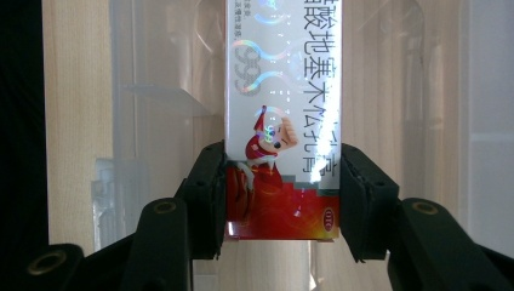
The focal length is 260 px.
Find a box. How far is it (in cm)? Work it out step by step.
Location: (284, 33)
Opposite edges: (226, 120), (340, 120)
Size in the image = 340 - 226 = 114 px
Physical size ≈ 3.9 cm
Depth = focal length × physical size / size in the image = 260 × 3.9 / 114 = 8.9 cm
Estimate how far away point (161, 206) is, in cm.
7.1
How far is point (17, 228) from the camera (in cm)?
26.0
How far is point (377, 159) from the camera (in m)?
0.198
